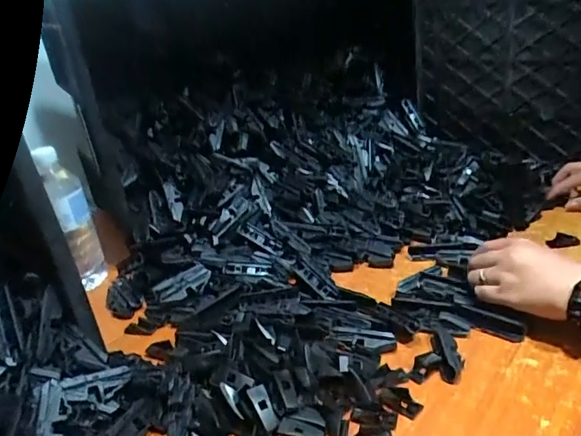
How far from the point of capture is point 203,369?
0.52 m

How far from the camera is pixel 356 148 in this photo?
888mm

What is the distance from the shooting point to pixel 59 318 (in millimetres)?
468

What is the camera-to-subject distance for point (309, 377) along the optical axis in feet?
1.59

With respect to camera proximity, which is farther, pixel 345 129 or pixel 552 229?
pixel 345 129

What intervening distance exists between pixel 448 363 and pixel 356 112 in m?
0.61

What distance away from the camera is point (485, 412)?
0.45 m

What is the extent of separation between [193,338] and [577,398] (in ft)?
1.29

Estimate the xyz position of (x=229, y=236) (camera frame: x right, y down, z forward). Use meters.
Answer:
(-0.090, 0.027, 0.726)

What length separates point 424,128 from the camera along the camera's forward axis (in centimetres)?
100.7

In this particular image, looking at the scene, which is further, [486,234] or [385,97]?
[385,97]

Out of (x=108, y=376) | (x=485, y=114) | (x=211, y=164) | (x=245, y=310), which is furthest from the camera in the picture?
(x=485, y=114)

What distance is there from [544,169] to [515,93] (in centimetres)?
14.7

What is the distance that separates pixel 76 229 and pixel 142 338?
20.6 centimetres

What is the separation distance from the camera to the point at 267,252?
71.1cm

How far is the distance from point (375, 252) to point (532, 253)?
0.739 ft

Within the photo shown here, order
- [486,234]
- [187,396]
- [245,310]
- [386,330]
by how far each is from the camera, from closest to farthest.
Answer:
[187,396]
[386,330]
[245,310]
[486,234]

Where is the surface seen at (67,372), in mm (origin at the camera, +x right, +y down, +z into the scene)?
(-206, 143, 455)

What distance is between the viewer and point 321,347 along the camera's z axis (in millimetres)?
525

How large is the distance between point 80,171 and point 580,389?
36.19 inches

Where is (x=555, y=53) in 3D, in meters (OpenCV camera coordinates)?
(0.458, -0.285, 0.854)

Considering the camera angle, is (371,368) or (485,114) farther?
(485,114)

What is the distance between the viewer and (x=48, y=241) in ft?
1.46
